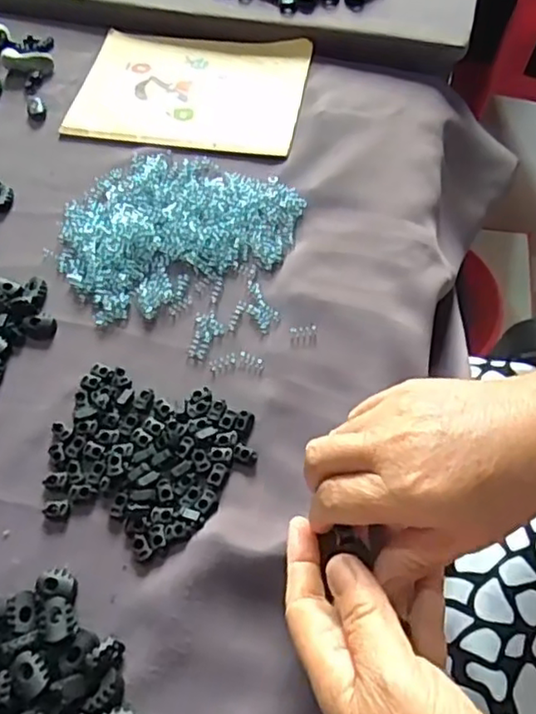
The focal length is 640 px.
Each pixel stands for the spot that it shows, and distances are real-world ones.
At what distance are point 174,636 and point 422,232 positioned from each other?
31.8 centimetres

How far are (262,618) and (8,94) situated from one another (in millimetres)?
508

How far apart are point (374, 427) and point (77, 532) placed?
19.3cm

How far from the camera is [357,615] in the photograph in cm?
31.0

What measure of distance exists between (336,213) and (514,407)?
22.7 cm

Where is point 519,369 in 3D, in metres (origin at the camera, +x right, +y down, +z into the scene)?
(0.190, 0.006, 0.489)

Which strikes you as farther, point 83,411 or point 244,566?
point 83,411

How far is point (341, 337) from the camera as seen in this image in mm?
441

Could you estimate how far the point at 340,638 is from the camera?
0.320 meters

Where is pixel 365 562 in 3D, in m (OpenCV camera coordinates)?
(0.048, 0.098, 0.333)

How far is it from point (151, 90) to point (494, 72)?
19.64 inches

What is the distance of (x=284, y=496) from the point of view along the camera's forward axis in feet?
1.293

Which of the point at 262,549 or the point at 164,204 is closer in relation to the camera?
the point at 262,549

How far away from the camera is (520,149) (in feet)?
3.896

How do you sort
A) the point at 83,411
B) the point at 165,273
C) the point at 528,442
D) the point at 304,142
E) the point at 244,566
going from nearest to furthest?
the point at 528,442, the point at 244,566, the point at 83,411, the point at 165,273, the point at 304,142

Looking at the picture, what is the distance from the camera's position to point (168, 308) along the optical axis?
1.523 ft

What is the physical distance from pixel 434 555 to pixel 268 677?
111 mm

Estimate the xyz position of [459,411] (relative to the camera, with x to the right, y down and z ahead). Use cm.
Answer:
(9.6, 2.5, 32.9)

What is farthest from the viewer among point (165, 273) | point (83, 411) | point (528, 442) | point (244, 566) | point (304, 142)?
point (304, 142)

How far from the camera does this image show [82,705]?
35.2cm

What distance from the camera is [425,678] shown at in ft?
0.948

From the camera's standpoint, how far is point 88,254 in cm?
48.1

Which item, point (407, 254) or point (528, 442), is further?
point (407, 254)
